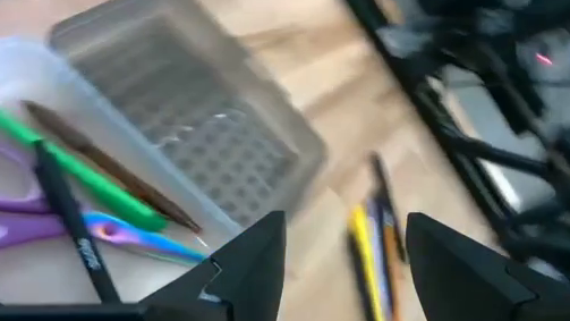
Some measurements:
So is the green pen near (61,160) left of the fingers, or right of them? -> left
Is the green pen near (61,160) still farther away than 0.06 metres along the line the tool tip is pointing? True or false? -> True.
